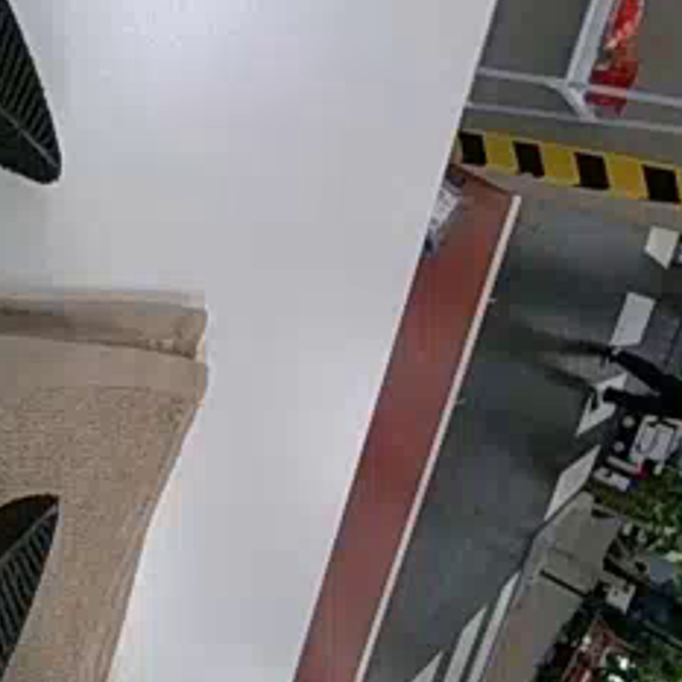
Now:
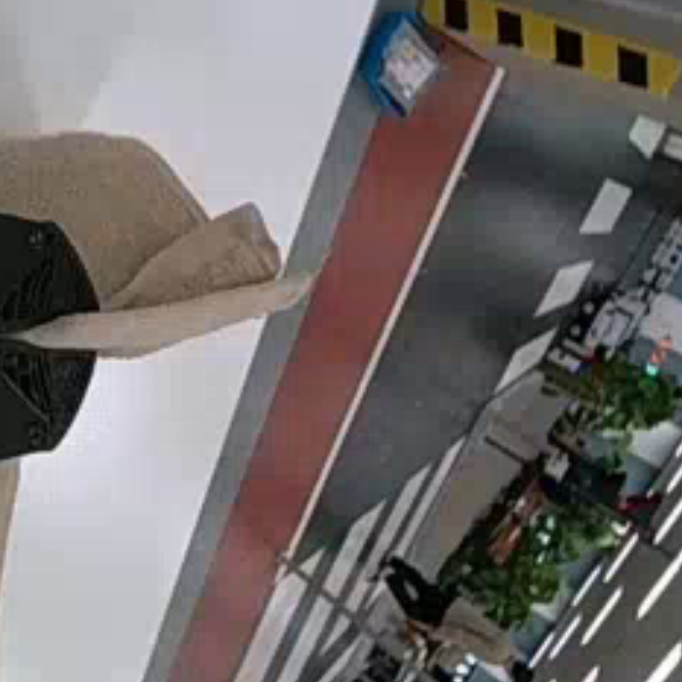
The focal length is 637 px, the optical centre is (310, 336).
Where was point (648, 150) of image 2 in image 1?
[664, 260]
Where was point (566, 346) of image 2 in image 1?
[611, 464]
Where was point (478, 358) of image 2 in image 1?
[524, 485]
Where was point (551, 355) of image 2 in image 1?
[597, 475]
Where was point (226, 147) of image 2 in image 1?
[304, 316]
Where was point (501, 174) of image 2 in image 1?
[527, 296]
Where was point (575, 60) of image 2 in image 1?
[600, 182]
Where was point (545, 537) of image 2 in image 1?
[619, 680]
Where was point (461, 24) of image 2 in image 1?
[478, 159]
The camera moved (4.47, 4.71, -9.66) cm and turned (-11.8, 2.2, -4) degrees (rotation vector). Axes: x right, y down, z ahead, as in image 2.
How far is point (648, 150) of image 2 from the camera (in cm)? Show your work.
Same point in image 1: (664, 260)
Lens distortion: small
Corrected for the turn = (664, 260) rotated by (11.8, -2.2, 4) degrees = (656, 150)
Parallax in x = 656 - 648 = 8 px, too small to triangulate
Depth: about 684.6 cm
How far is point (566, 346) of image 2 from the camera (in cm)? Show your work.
Same point in image 1: (611, 464)
Lens distortion: small
Corrected for the turn = (611, 464) rotated by (11.8, -2.2, 4) degrees = (570, 349)
Parallax in x = 570 - 566 = 4 px, too small to triangulate
Depth: about 874.6 cm
